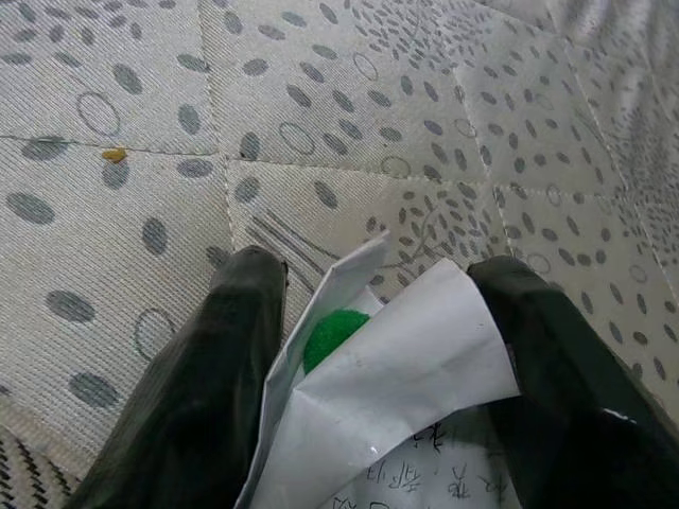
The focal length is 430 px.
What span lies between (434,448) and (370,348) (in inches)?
1.13

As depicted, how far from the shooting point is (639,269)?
19.3 centimetres

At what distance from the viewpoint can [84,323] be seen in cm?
8.4

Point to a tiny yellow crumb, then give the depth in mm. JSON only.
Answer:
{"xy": [112, 156], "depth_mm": 99}

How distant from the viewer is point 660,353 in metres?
0.176

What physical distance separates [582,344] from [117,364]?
0.081m

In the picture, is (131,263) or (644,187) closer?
(131,263)

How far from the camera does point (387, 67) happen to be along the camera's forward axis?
0.515 ft

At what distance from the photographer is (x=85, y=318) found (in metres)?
0.084

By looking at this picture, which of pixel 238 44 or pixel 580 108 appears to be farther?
pixel 580 108

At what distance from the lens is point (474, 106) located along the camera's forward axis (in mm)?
175

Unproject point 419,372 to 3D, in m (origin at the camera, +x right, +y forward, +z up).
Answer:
(0.013, 0.068, -0.019)

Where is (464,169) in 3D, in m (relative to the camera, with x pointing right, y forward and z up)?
(0.046, 0.157, 0.030)

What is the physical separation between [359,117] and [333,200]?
0.115 feet

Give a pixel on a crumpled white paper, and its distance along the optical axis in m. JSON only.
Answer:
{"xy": [395, 393], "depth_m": 0.069}

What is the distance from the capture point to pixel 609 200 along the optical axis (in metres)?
0.202

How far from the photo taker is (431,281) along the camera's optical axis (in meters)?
0.077

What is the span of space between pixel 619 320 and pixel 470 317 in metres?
0.137

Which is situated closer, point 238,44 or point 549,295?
point 549,295
